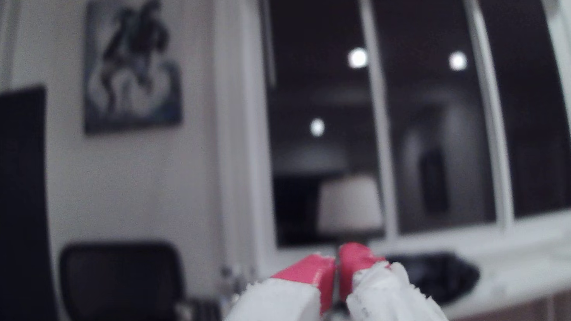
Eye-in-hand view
point (246, 59) distance to camera (meters) = 1.46
point (297, 66) observed depth (meters) = 1.51
point (118, 204) camera distance (meters) = 1.37
point (184, 80) z distance from camera (meters) = 1.43
point-to-point distance point (246, 59)–point (532, 163) (meters) = 1.08
